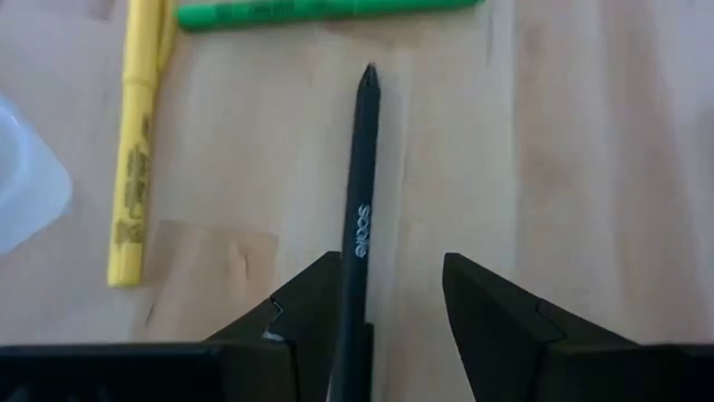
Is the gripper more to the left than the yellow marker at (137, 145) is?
no

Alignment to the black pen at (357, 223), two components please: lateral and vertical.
left 11 millimeters / up 4 millimeters

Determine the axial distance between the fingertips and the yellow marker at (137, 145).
32 millimeters

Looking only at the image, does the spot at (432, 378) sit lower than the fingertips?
yes

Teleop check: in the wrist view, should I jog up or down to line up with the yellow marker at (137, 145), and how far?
up 31 millimeters

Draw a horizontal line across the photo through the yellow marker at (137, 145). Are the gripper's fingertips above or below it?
below

